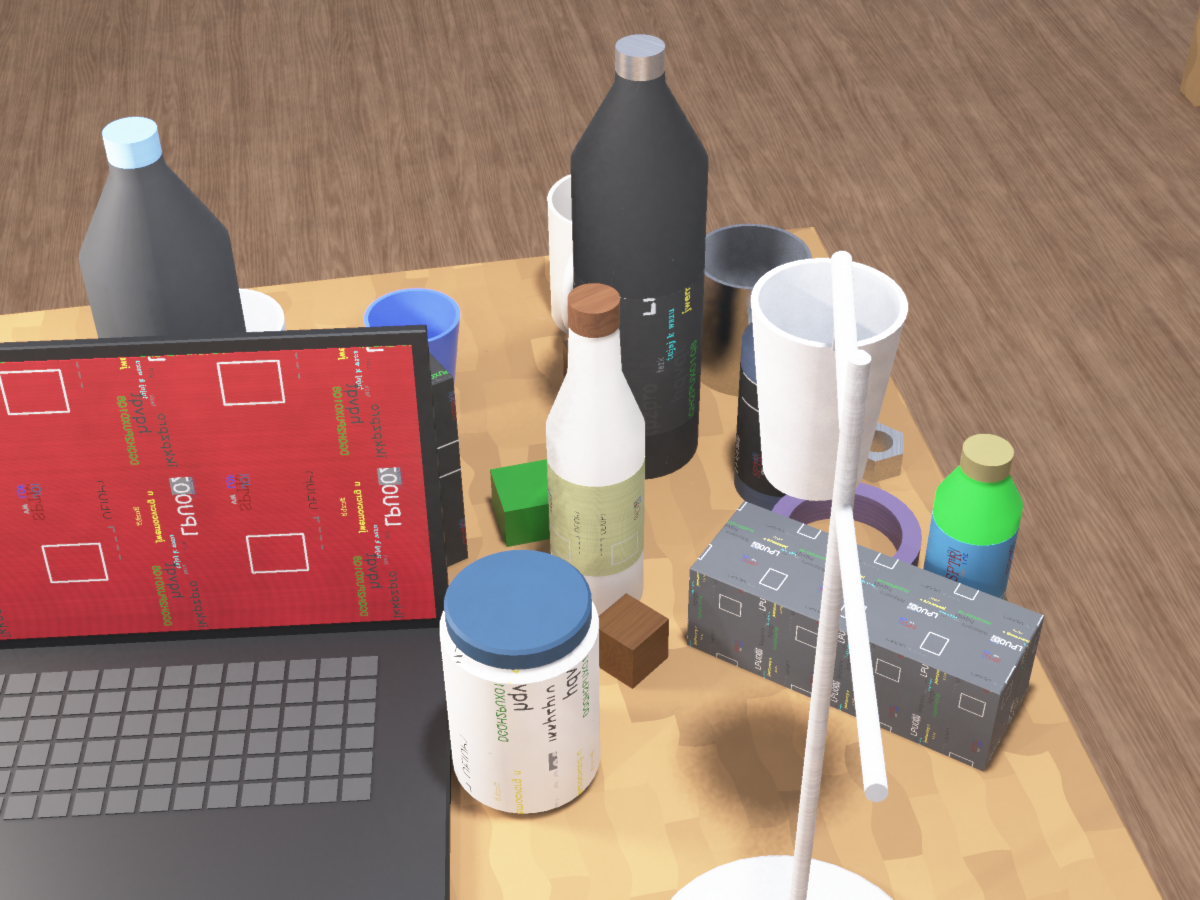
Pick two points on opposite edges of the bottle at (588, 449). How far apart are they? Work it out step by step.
True span ~ 5.8 cm
Edges: (547, 449), (644, 449)
Apparent span = 644 - 547 = 97 px
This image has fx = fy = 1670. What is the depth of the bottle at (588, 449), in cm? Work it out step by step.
Depth = focal length * true span / apparent span = 1670 * 5.8 / 97 = 99.9 cm
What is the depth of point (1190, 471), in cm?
234.4
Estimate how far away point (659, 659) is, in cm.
104.2
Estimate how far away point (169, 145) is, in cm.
306.6
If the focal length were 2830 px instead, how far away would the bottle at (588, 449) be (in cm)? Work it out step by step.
Depth = focal length * true span / apparent span = 2830 * 5.8 / 97 = 169.2 cm
